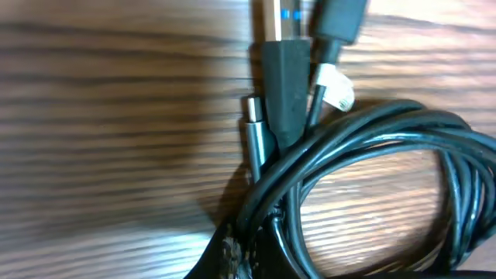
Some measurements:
Operator: The small white label — depth? Answer in a sentence.
Robot: The camera is 8.2cm from the small white label.
Operator: What does the small white label measure across? Tell me briefly.
Robot: Probably around 1.0cm.
